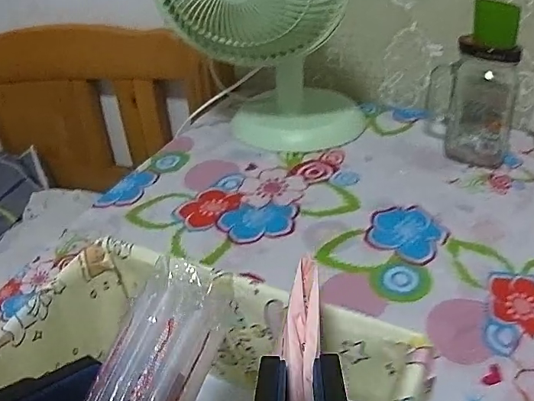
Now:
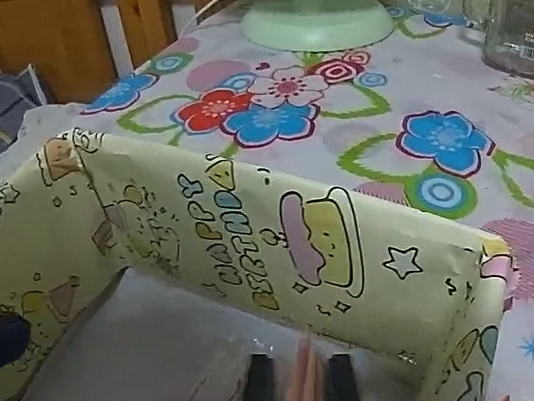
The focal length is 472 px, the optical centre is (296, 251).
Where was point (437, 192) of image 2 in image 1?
[397, 279]
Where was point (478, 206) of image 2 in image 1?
[432, 289]
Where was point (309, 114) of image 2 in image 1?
[290, 213]
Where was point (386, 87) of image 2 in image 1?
[358, 186]
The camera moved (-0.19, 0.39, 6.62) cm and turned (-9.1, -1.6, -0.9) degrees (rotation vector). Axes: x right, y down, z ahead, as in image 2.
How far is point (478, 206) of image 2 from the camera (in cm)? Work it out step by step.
Match in image 1: (432, 289)
Lens distortion: too large to triangulate
Depth ≈ 29.3 cm
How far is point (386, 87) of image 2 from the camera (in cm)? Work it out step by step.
Match in image 1: (358, 186)
Lens distortion: too large to triangulate
Depth ≈ 39.9 cm
